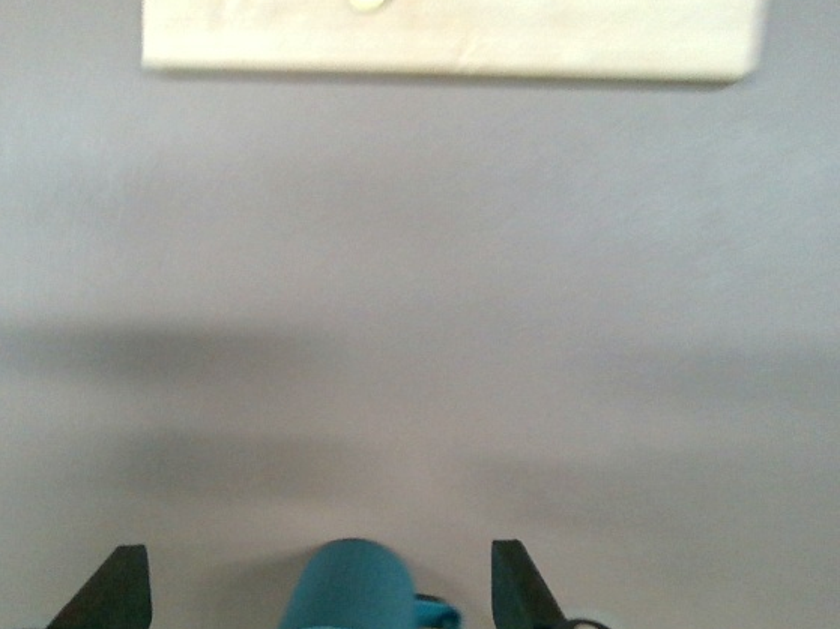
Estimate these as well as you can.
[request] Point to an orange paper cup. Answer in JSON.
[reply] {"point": null}
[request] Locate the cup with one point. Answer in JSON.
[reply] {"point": [347, 620]}
